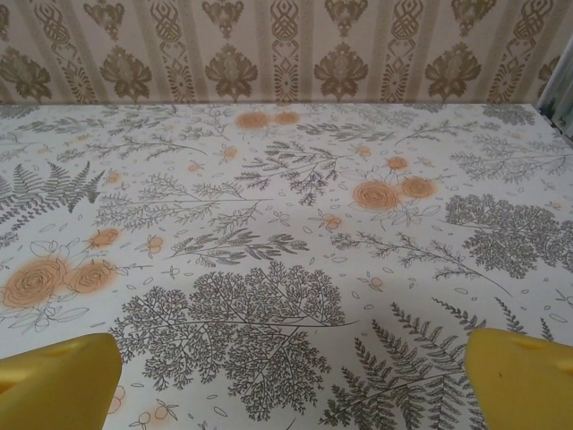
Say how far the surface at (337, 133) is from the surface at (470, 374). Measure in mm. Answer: Roughly 327 millimetres in a straight line.
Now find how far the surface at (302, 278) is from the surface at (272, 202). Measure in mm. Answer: ~84 millimetres
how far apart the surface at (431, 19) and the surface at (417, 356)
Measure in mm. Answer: The distance is about 376 millimetres.
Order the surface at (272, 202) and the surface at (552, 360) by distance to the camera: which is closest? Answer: The surface at (552, 360) is nearer the lens.
